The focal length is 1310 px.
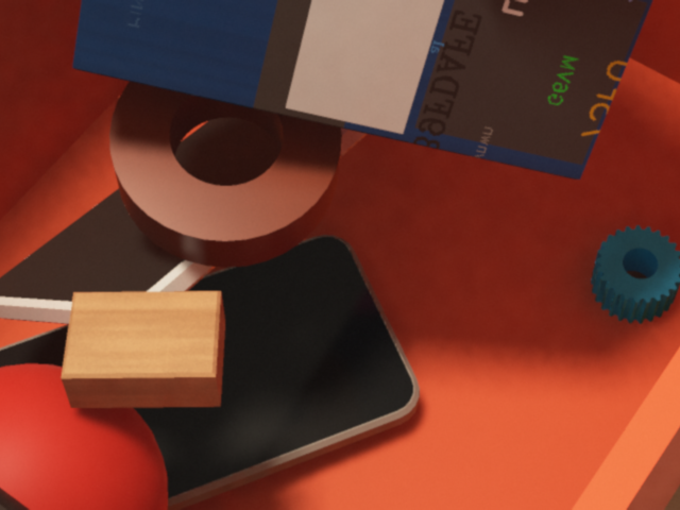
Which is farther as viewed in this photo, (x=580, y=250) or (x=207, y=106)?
(x=580, y=250)

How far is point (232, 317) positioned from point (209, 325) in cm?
10.4

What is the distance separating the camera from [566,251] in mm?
465

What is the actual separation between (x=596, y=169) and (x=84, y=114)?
0.19 metres

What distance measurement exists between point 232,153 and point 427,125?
0.11 meters

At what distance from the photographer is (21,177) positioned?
1.580 feet

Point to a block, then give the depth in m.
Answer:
(145, 350), 0.338 m

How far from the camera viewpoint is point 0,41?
0.43 m

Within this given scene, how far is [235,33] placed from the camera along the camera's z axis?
0.33 metres

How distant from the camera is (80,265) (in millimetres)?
397

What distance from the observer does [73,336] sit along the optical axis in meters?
0.34

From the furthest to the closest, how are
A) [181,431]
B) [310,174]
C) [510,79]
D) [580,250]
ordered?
[580,250], [181,431], [310,174], [510,79]

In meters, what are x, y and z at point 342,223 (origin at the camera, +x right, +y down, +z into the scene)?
(0.001, -0.011, 0.475)

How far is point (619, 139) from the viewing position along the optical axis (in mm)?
485

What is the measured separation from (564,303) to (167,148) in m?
0.16

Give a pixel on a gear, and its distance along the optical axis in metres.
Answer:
[643, 259], 0.451 metres

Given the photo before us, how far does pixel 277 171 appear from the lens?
36.4 cm

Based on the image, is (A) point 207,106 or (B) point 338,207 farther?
(B) point 338,207

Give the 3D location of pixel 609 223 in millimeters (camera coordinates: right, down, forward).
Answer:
(97, -11, 469)
